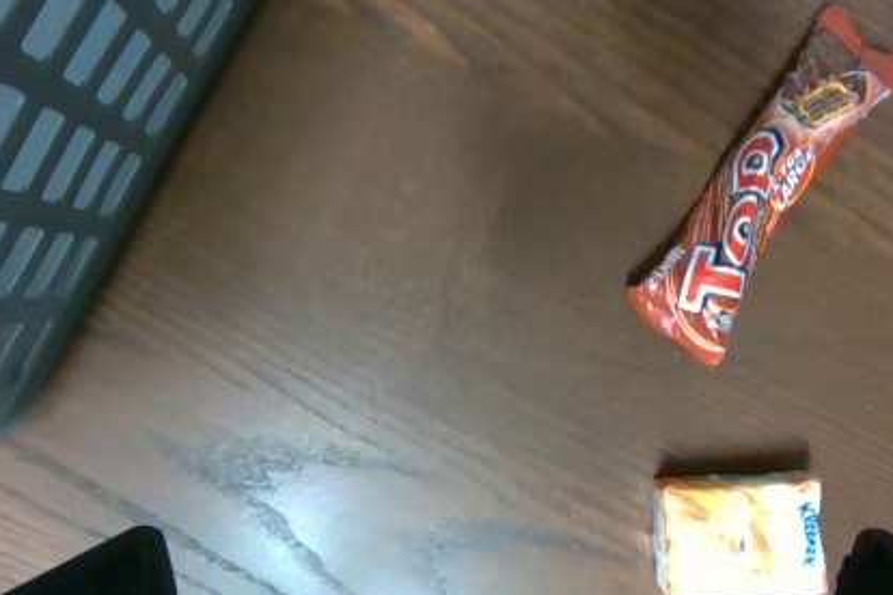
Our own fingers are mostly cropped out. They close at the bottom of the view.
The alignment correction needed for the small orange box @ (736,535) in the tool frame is 0.103 m right and 0.148 m down.
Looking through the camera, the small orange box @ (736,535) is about 0.307 m away.
